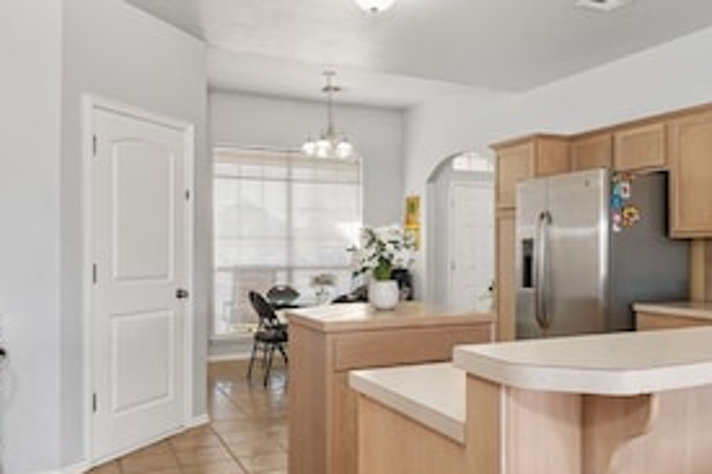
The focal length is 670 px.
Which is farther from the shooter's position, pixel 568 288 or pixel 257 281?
pixel 257 281

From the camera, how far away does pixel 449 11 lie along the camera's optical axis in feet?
13.4

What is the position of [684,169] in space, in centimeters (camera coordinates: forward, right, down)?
(412, 213, -43)

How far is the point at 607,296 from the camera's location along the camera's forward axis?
410 cm

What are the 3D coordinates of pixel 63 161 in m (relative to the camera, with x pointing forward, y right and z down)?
(3.77, -1.53, -0.40)

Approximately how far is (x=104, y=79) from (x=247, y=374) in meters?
3.48

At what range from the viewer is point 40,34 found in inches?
147

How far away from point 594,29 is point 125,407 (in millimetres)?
3793

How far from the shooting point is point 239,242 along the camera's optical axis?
24.7 ft

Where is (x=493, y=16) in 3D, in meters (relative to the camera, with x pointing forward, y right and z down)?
(4.14, 0.88, -1.38)

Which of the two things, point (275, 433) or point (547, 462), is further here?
point (275, 433)

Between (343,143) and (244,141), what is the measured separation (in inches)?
54.9

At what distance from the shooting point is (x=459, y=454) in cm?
131

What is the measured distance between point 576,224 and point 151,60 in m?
2.93

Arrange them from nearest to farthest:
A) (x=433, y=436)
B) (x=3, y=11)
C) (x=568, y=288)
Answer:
(x=433, y=436)
(x=3, y=11)
(x=568, y=288)

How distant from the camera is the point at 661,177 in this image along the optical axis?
4310 millimetres

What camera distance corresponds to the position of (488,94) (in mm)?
6669

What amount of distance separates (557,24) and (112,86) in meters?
2.77

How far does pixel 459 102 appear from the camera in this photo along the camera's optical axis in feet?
23.4

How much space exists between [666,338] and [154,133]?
3.72 metres

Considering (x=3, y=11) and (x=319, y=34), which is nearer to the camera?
(x=3, y=11)

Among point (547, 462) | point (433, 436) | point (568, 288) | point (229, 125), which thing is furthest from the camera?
point (229, 125)

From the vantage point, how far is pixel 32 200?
3.71m
